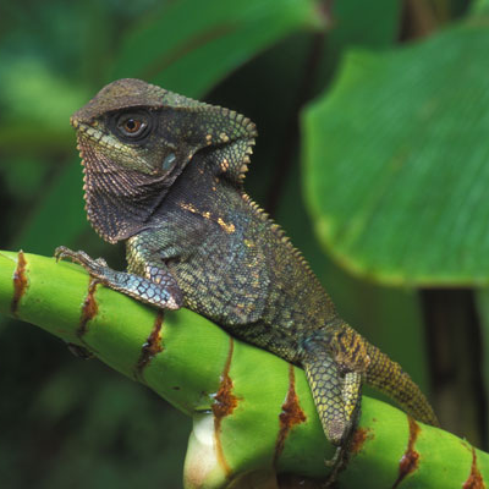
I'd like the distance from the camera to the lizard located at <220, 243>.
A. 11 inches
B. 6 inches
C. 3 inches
A

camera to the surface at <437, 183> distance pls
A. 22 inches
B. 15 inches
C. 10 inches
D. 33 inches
B

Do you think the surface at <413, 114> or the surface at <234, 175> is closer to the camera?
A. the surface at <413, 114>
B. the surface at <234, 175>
B

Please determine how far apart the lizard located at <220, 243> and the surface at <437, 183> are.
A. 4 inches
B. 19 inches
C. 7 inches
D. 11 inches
A

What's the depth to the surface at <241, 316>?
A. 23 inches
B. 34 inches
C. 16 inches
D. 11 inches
D

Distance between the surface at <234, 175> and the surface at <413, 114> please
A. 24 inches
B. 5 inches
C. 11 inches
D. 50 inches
B

